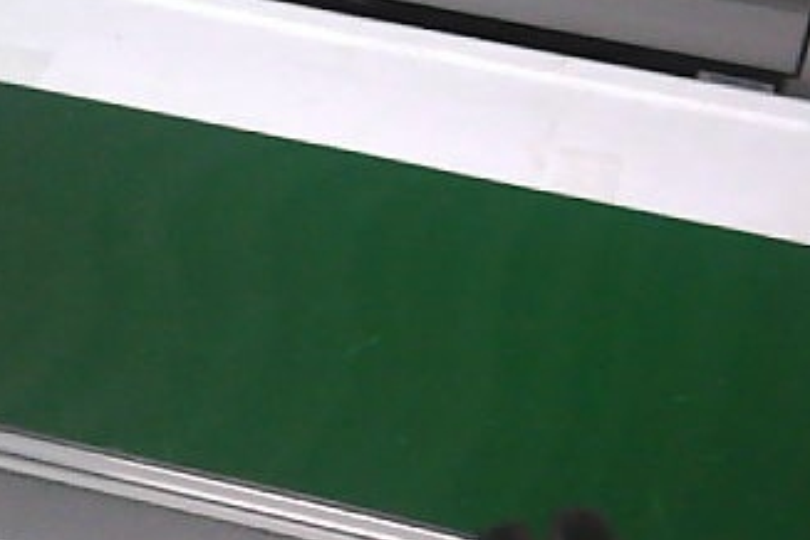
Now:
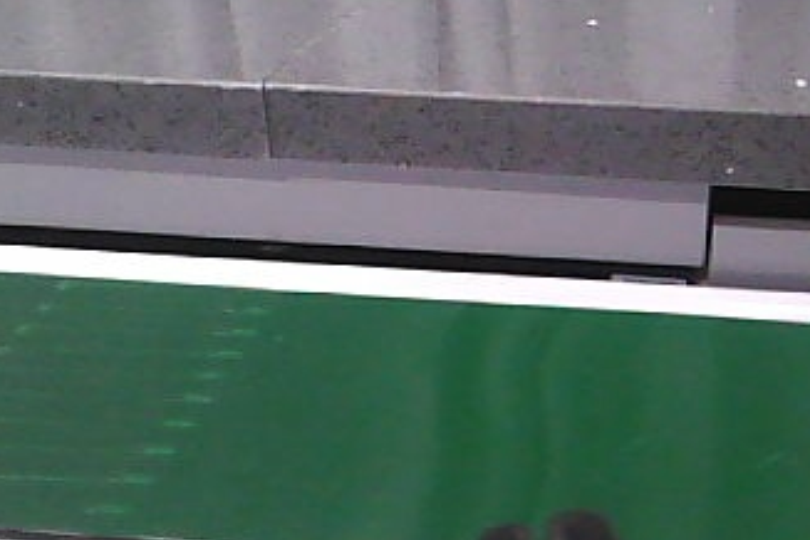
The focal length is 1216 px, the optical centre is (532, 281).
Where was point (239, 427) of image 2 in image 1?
[325, 347]
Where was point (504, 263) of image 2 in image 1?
[590, 45]
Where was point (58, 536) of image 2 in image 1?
[167, 470]
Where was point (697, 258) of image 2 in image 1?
[789, 66]
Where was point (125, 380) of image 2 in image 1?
[219, 271]
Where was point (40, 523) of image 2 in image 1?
[151, 455]
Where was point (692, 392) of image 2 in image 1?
[751, 343]
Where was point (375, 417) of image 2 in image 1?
[450, 347]
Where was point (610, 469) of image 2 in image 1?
[662, 439]
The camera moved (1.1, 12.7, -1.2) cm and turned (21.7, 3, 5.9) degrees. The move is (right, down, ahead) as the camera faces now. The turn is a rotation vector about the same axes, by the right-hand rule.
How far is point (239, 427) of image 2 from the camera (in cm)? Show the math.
In image 1: (325, 347)
Lens distortion: small
With the camera's turn undone = (325, 347) rotated by (-21.7, -3, -5.9) degrees = (268, 874)
Shift in y = 874 - 427 = 447 px
Pixels from centre = 874 - 281 = 593 px
Depth = (focal length × move down - pixels from centre × move ahead) / shift = (1216 × 12.7 - 593 × (-1.2)) / 447 = (15443.2 - (-711.6)) / 447 = 16154.8 / 447 = 36.1 cm
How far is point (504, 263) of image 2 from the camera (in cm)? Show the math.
In image 1: (590, 45)
Lens distortion: small
With the camera's turn undone = (590, 45) rotated by (-21.7, -3, -5.9) degrees = (525, 509)
Shift in y = 509 - 263 = 246 px
Pixels from centre = 509 - 281 = 228 px
Depth = (focal length × move down - pixels from centre × move ahead) / shift = (1216 × 12.7 - 228 × (-1.2)) / 246 = (15443.2 - (-273.6)) / 246 = 15716.8 / 246 = 63.9 cm
